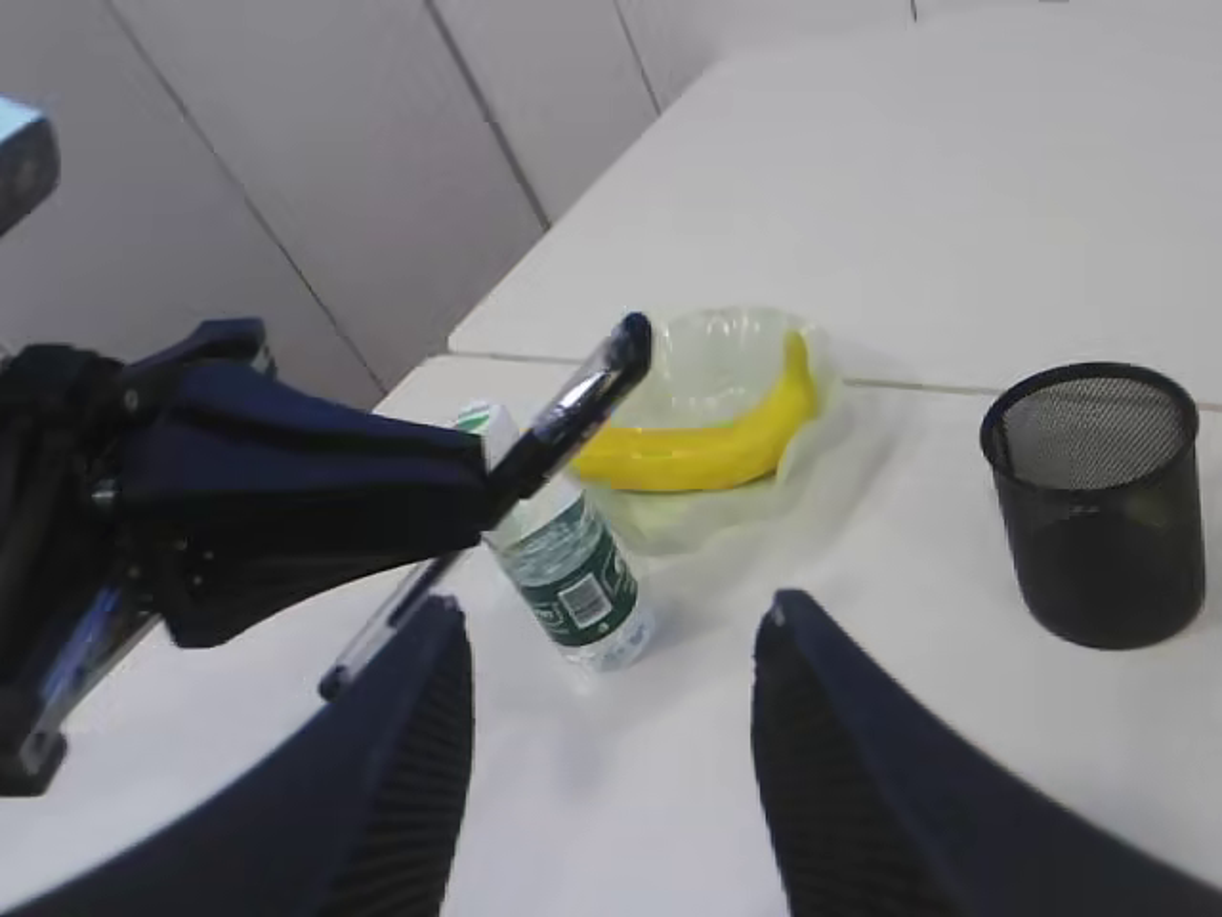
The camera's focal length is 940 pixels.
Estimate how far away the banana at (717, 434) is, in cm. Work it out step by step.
Real size ~ 15.2 cm
Opposite edges: (615, 488), (814, 385)
Apparent size = sqrt((814 - 615)**2 + (488 - 385)**2) = 224 px
Distance from the camera = focal length * real size / apparent size = 940 * 15.2 / 224 = 63.8 cm
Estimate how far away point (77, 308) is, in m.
1.216
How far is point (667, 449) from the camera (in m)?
0.616
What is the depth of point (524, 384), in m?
0.837
